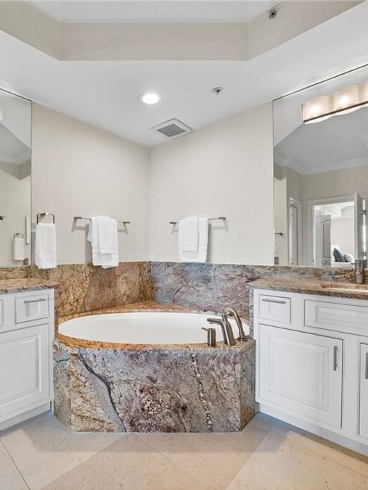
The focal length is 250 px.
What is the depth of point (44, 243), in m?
2.12
